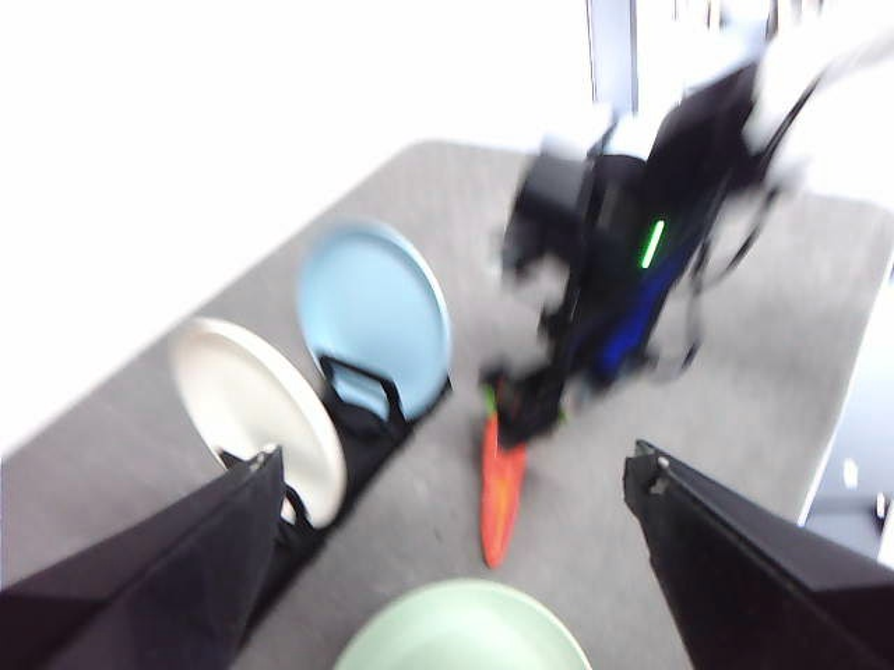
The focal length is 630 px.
Getting the TCP in line with the pale green plate at (461, 624) takes 0.3 cm to the right and 30.7 cm down.
Ignoring sideways offset, the pale green plate at (461, 624) is ahead of the fingertips along the gripper's axis by 26.5 cm.
